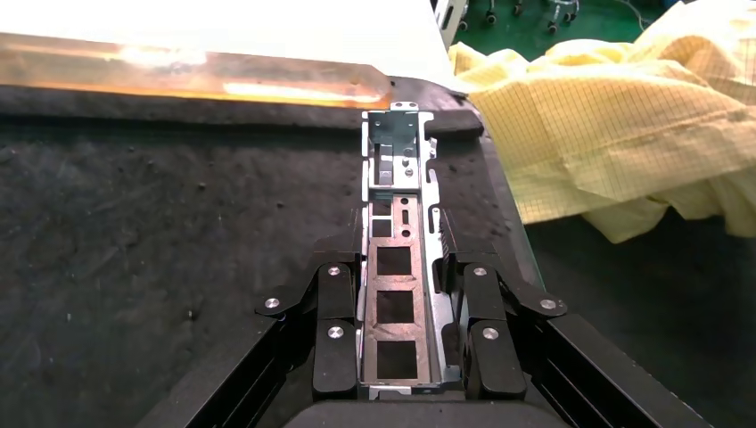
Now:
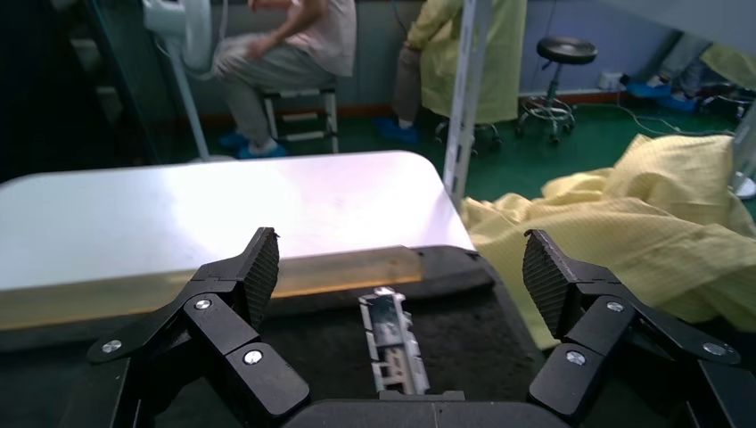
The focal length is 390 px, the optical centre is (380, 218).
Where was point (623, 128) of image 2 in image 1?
[625, 30]
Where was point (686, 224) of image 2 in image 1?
[727, 100]
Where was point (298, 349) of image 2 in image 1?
[200, 170]
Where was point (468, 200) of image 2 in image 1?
[459, 46]
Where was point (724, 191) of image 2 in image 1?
out of view
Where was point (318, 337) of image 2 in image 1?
[233, 159]
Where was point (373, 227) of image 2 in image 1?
[335, 43]
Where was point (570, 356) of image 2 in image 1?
on the gripper
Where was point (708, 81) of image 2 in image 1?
out of view
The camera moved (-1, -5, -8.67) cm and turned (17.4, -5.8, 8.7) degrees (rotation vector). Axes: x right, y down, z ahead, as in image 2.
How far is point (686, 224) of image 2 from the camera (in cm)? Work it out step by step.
Match in image 1: (727, 100)
Lens distortion: small
Corrected for the turn = (727, 100) rotated by (-17.4, 5.8, -8.7) degrees = (763, 161)
Shift in x = 763 - 686 = 77 px
Pixels from centre = 763 - 380 = 383 px
Depth = (focal length × move right - pixels from centre × move ahead) / shift = (390 × (-1) - 383 × (-8.67)) / 77 = (-390 - (-3320.61)) / 77 = 2930.61 / 77 = 38.1 cm
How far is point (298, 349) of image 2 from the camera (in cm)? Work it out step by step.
Match in image 1: (200, 170)
Lens distortion: small
Corrected for the turn = (200, 170) rotated by (-17.4, 5.8, -8.7) degrees = (247, 313)
Shift in x = 247 - 298 = -51 px
Pixels from centre = 247 - 380 = -133 px
Depth = (focal length × move right - pixels from centre × move ahead) / shift = (390 × (-1) - (-133) × (-8.67)) / (-51) = (-390 - 1153.11) / (-51) = -1543.11 / (-51) = 30.3 cm
